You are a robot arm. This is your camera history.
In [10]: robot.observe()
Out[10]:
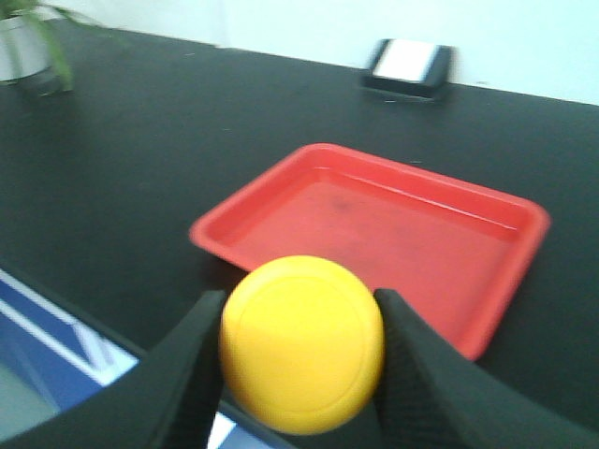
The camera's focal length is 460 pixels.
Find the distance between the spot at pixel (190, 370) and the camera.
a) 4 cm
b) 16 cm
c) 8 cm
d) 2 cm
c

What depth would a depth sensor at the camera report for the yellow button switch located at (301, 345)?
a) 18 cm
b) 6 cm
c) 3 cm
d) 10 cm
d

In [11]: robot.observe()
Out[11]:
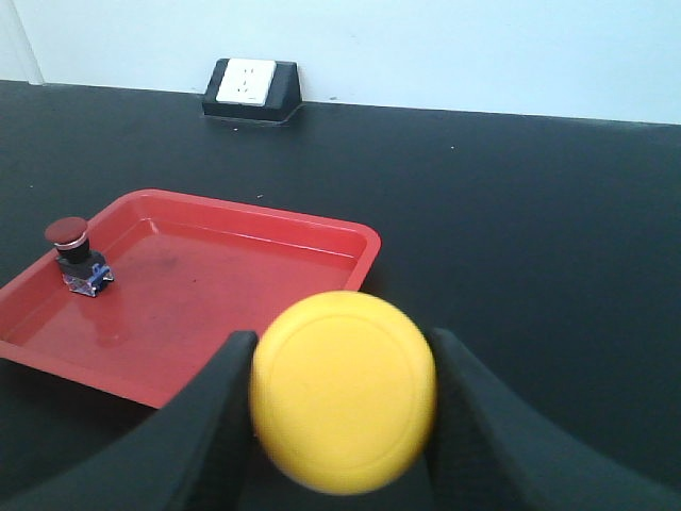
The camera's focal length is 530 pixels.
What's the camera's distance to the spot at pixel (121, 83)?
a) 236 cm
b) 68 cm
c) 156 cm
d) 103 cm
d

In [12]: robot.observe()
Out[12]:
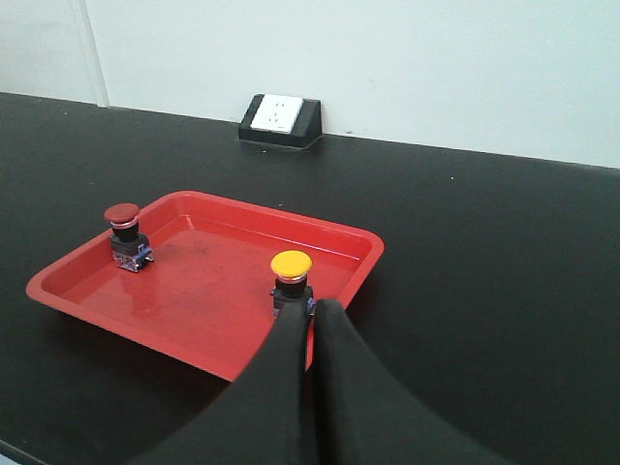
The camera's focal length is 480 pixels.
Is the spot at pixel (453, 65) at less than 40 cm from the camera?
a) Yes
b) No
b

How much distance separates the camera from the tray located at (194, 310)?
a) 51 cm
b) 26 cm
a

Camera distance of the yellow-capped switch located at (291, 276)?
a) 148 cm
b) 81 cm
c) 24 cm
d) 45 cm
d

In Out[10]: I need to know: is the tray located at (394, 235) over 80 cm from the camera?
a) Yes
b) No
b

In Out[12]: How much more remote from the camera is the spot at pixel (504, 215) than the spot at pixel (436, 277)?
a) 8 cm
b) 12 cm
b

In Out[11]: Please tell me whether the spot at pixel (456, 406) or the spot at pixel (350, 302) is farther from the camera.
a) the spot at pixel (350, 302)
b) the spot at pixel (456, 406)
a

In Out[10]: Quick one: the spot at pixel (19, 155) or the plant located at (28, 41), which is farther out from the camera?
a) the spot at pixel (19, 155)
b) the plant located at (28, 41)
b

